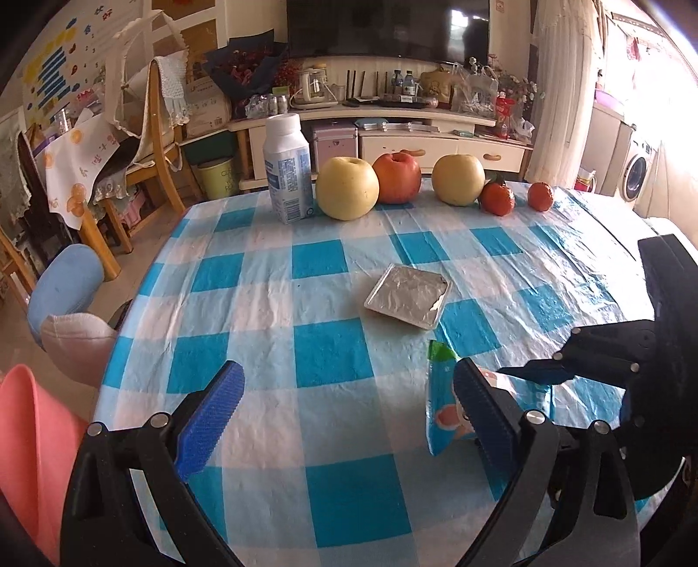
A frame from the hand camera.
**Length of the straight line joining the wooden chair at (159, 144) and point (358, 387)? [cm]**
127.0 cm.

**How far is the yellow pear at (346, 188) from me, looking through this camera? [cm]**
28.9 cm.

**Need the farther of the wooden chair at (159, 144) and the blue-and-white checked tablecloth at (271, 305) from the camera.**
The wooden chair.

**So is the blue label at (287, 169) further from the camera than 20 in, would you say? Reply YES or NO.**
NO.

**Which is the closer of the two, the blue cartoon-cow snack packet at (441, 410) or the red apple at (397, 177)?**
The blue cartoon-cow snack packet.

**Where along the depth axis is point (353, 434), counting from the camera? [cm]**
15.5 cm.

